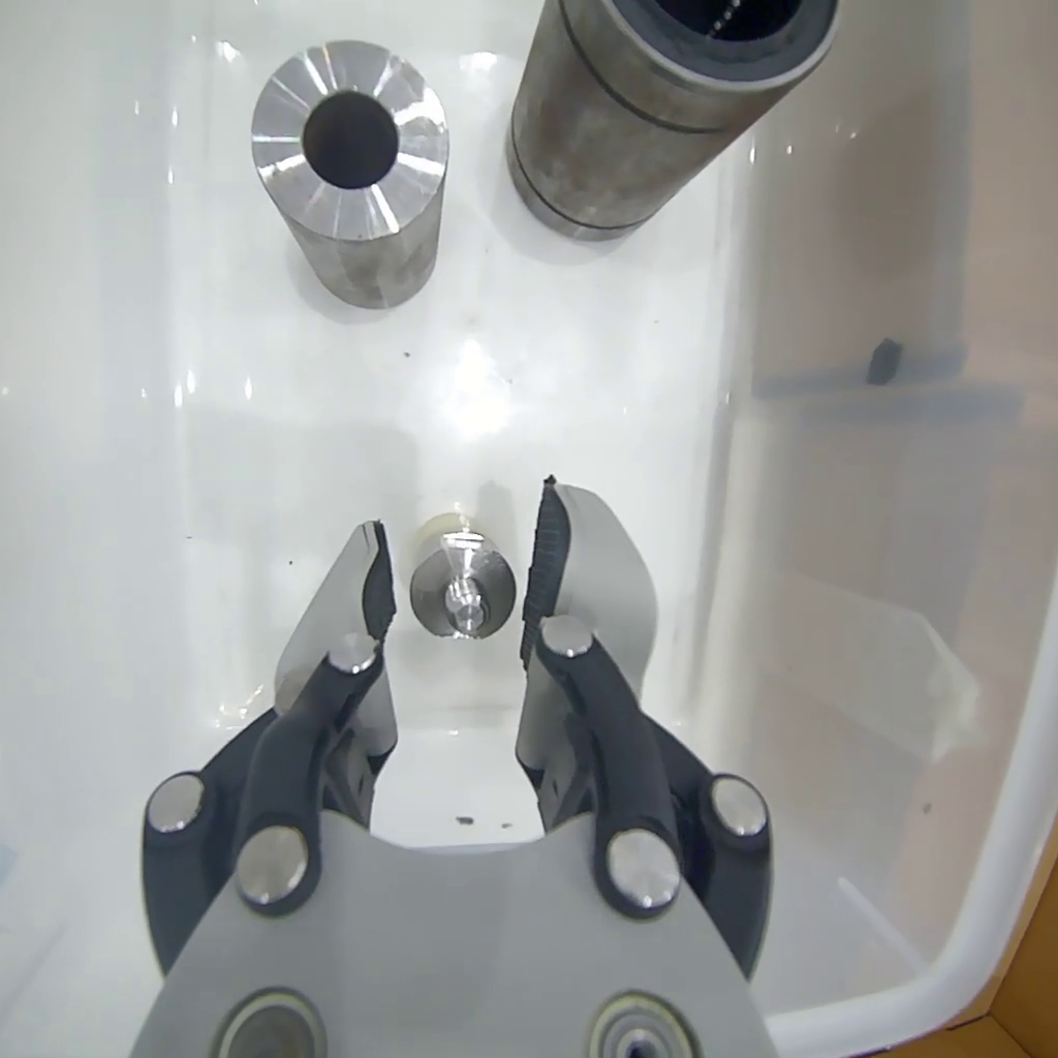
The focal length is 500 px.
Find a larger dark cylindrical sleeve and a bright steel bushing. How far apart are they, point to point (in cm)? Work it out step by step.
Larger dark cylindrical sleeve: at (652, 112), depth ≈ 8.6 cm
Bright steel bushing: at (351, 193), depth ≈ 9.4 cm
Gap across the image ≈ 5.8 cm
Depth gap = 9.4 - 8.6 = 0.8 cm
Total distance = √(gap across the image² + depth gap²) = √(5.8² + 0.8²) = 5.9 cm
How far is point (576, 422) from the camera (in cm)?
15.6
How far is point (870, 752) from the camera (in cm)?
11.0
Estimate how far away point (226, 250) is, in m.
0.135
